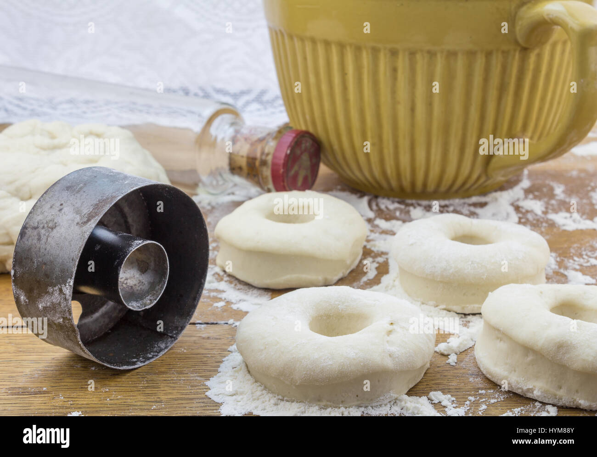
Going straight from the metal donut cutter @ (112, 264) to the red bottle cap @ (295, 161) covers 165 millimeters.
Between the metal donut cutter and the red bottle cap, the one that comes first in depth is the metal donut cutter.
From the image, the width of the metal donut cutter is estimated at 74 millimeters.
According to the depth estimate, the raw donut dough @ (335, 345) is 344 millimeters from the camera.
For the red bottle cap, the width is 31 millimeters.
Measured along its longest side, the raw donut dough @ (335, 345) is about 70 millimeters.
